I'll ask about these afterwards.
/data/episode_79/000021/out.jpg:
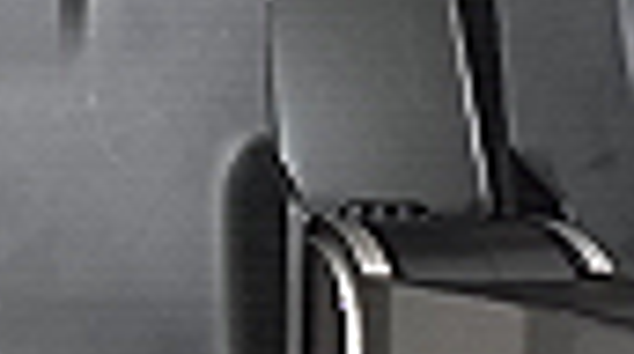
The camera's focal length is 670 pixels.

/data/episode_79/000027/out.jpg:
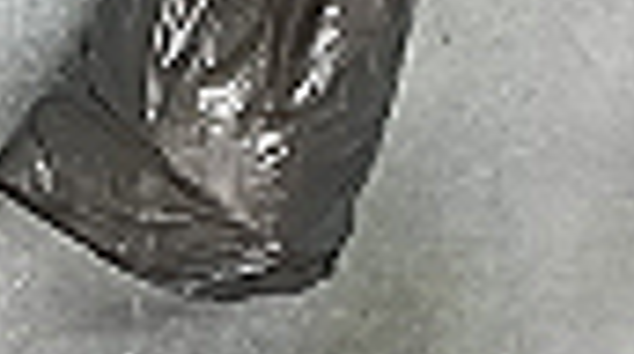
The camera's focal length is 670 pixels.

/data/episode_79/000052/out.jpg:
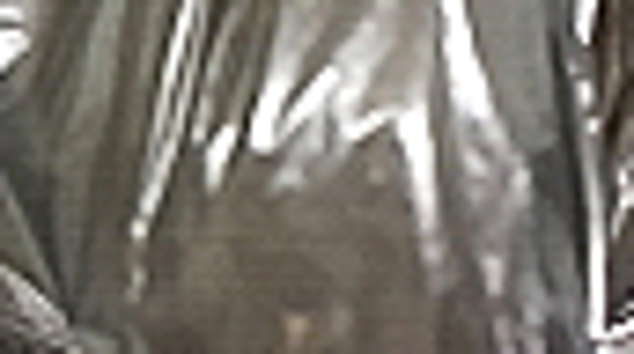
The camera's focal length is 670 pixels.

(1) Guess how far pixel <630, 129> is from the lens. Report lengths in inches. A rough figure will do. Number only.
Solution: 5
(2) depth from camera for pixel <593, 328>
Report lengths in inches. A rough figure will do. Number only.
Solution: 5
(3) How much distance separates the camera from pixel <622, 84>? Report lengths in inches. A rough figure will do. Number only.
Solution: 5
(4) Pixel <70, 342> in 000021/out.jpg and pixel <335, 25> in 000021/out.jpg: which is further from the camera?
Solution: pixel <335, 25> in 000021/out.jpg
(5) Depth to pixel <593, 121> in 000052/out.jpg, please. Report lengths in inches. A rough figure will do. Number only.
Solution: 5
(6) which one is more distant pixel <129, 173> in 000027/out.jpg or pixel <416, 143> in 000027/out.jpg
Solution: pixel <416, 143> in 000027/out.jpg
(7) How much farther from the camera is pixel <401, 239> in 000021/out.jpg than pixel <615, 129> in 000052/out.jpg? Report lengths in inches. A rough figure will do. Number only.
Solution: 10
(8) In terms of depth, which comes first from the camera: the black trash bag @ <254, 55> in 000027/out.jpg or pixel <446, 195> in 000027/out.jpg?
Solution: black trash bag @ <254, 55> in 000027/out.jpg
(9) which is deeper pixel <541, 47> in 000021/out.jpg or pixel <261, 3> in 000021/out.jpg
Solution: pixel <541, 47> in 000021/out.jpg
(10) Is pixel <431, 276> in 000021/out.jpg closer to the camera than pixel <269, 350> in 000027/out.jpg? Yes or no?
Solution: yes
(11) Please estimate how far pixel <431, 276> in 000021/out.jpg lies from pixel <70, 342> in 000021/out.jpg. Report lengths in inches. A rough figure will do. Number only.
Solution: 8
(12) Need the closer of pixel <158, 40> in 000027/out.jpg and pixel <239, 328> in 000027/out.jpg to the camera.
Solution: pixel <158, 40> in 000027/out.jpg
